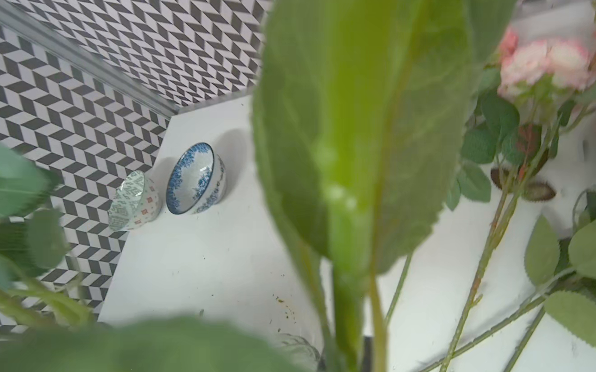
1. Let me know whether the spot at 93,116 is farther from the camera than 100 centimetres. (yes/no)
no
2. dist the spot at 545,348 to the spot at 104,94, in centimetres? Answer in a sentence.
In the real scene, the spot at 545,348 and the spot at 104,94 are separated by 80.7 centimetres, point to point.
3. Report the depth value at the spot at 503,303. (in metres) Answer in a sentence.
The spot at 503,303 appears at a camera distance of 0.252 metres.
